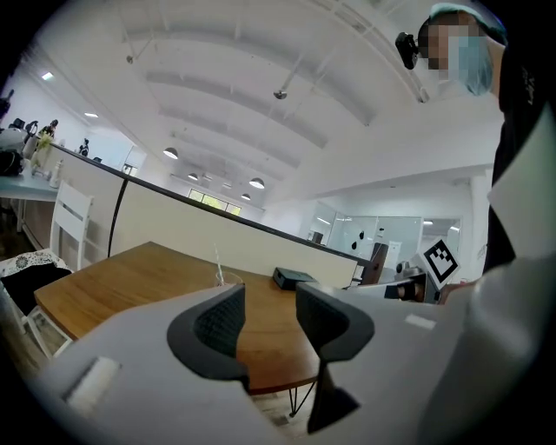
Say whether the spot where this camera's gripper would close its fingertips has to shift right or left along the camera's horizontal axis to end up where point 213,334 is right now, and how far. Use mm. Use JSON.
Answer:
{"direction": "left", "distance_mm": 45}

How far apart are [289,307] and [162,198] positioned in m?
0.816

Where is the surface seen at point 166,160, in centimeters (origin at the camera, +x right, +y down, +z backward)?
(-483.2, -264.9, -444.4)

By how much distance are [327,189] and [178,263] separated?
3.015 m

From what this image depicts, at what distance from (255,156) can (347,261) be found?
476.5 cm

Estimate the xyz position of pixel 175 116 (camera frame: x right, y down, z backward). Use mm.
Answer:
(-3359, -3502, -3011)

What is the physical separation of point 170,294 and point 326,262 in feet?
3.136

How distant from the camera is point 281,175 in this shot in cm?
530.3

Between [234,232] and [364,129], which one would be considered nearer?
[234,232]

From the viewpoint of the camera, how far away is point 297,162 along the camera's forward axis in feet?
14.704

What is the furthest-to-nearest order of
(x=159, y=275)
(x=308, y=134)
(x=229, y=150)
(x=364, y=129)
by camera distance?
1. (x=229, y=150)
2. (x=308, y=134)
3. (x=364, y=129)
4. (x=159, y=275)

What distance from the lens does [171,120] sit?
3143 mm

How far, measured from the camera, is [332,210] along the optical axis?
4487mm

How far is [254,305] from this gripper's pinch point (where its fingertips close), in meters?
0.409

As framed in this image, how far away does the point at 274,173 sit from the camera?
5.321m

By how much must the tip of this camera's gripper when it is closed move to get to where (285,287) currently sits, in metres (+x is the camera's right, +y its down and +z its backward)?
(0.039, 0.298, -0.534)

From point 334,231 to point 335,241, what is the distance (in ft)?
1.184

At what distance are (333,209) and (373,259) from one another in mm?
3331

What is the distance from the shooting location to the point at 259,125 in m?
3.277

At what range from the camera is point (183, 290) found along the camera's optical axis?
33.8 centimetres

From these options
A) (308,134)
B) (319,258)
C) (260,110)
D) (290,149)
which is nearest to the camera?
(319,258)

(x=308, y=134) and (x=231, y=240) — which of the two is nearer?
(x=231, y=240)

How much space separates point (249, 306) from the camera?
40.4 cm

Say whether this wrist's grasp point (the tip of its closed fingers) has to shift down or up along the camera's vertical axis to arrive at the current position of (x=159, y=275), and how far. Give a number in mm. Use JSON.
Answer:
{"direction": "down", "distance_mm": 137}

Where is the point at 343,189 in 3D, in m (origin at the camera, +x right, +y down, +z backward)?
(1.359, -0.639, -2.444)

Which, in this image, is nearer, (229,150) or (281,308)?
(281,308)

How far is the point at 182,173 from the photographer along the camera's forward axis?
4949mm
